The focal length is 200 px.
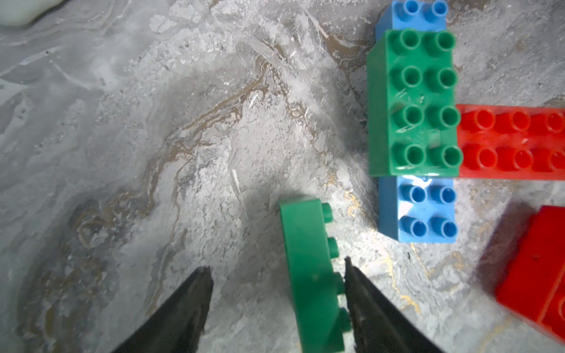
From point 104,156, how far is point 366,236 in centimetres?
16.6

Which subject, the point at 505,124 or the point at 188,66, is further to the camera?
the point at 188,66

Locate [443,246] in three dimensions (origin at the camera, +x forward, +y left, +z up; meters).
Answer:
(0.123, -0.103, -0.046)

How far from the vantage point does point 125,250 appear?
0.381 feet

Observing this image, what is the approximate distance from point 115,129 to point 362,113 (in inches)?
6.08

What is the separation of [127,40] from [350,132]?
15.2 centimetres

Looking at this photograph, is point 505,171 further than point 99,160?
No

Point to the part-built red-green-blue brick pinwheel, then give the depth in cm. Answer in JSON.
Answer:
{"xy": [410, 100], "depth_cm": 9.5}

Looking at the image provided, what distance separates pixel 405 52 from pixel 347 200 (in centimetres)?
7.9

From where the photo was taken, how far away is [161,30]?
0.126 m

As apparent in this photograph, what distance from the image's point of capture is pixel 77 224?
11.6 cm

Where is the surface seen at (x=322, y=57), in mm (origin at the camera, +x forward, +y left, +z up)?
(129, -29, 67)

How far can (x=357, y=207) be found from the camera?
0.123 meters

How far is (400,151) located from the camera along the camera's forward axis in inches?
3.52

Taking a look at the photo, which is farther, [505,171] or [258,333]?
[258,333]

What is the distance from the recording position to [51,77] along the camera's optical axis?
0.122m

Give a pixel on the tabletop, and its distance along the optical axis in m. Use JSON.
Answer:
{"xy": [152, 153], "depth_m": 0.121}

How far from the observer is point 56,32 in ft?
0.407

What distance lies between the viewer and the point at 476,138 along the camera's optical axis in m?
0.097
